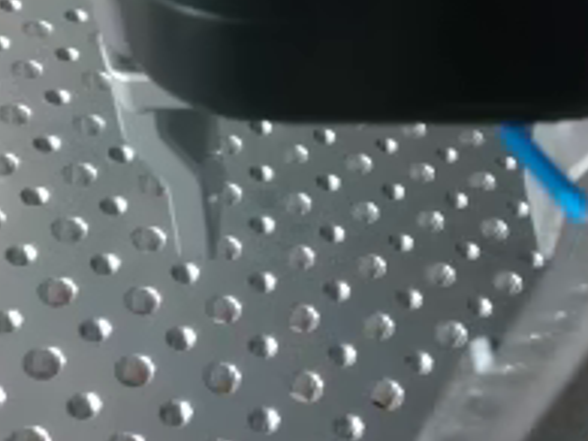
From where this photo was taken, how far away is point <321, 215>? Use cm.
25.7
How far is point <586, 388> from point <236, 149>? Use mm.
210
